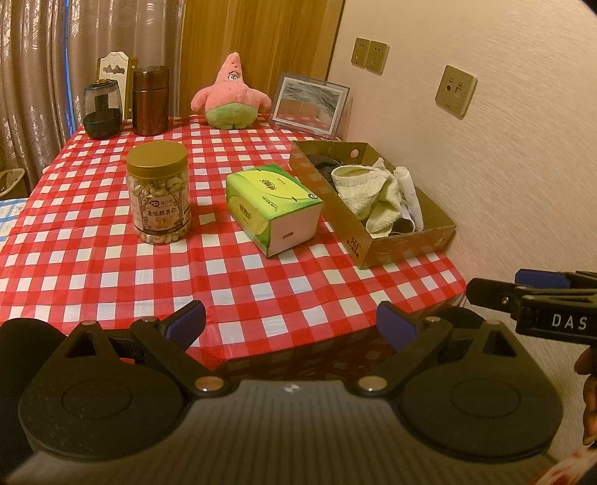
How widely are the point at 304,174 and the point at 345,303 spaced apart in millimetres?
295

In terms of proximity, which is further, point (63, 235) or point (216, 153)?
point (216, 153)

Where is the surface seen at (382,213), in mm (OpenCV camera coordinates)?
(153, -39, 451)

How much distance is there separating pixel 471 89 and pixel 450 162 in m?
0.150

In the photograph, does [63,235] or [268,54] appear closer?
[63,235]

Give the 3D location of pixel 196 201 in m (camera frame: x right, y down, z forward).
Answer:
(-0.173, -0.064, 0.487)

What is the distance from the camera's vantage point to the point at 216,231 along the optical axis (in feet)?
1.429

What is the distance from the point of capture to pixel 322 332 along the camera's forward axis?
1.075 ft

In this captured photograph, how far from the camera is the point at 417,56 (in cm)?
47.3

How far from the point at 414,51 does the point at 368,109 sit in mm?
229

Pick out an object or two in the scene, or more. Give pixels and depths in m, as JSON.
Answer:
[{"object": "red-and-white checked plastic cloth", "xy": [112, 260], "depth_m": 0.352}]

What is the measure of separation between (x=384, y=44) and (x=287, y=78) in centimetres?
31.1

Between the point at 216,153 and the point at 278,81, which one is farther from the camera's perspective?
the point at 278,81

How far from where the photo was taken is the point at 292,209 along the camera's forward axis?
0.374m

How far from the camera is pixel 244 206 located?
40.8 centimetres

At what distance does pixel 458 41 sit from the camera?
0.361 m

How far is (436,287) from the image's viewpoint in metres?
0.415

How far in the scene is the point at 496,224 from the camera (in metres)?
0.373
